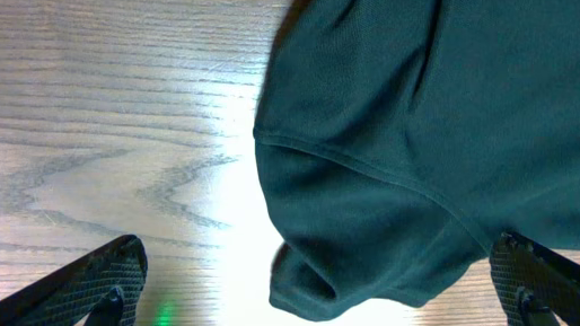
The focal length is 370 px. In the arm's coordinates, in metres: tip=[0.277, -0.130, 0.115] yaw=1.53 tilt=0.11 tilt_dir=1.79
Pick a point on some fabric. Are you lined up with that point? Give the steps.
Fabric: at (468, 113)
Where the gripper would land: (295, 92)
Gap right in the image: about 0.106 m
Gap up in the image: about -0.016 m
Image right, in the arm's axes = (cos(yaw), sin(yaw)) = (cos(1.53), sin(1.53)) = (0.041, 0.999)
Image up, in the arm's axes = (-sin(yaw), cos(yaw)) = (-0.999, 0.041)
Move = gap right * image right + gap up * image up = 0.106 * (0.041, 0.999) + (-0.016) * (-0.999, 0.041) = (0.020, 0.105) m
New position = tip + move = (0.277, -0.130) + (0.020, 0.105) = (0.297, -0.025) m
Distance to move = sqrt(0.020^2 + 0.105^2) = 0.107 m
Lined up (within 0.02 m)? 0.107 >= 0.02, so no
